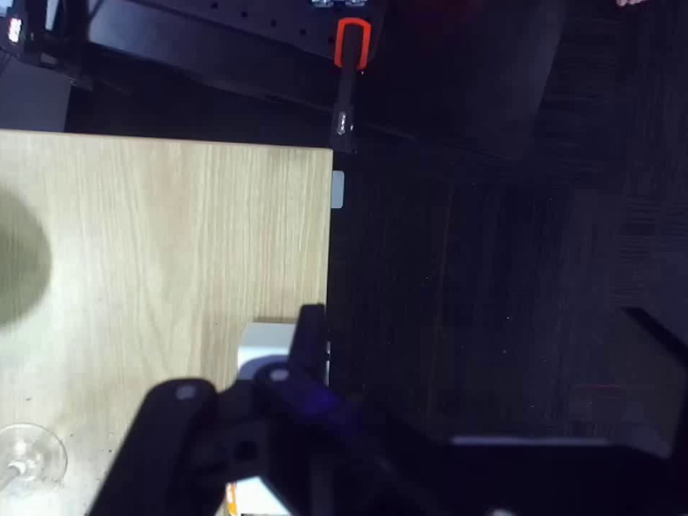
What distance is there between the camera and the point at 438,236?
49.75 inches

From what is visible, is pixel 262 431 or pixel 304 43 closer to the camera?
pixel 262 431

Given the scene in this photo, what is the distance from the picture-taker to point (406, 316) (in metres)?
1.299

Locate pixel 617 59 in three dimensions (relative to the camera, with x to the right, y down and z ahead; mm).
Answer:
(641, -467, 1200)

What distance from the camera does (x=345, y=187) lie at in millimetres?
1243

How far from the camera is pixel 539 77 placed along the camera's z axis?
48.0 centimetres

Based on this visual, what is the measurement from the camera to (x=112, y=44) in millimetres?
458

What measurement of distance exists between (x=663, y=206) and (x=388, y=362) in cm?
78.3

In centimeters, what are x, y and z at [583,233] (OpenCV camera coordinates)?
(59.0, -6.1, 126.3)

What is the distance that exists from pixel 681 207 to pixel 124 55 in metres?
1.294

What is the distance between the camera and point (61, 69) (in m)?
0.494

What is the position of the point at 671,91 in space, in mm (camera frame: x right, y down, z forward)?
(782, -398, 1213)

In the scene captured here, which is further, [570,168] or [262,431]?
[570,168]

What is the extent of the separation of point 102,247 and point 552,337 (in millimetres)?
1117

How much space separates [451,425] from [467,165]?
0.666 m

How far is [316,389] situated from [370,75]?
40.3 centimetres

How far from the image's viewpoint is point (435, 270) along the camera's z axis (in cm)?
127.9

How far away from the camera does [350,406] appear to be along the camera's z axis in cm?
9.6

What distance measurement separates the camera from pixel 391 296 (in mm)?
1290

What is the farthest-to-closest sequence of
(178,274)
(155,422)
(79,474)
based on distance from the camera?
(79,474)
(178,274)
(155,422)

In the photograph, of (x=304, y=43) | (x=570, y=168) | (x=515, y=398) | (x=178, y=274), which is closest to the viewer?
(x=304, y=43)

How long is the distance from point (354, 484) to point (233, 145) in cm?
45.1

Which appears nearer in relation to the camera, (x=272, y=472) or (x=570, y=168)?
(x=272, y=472)
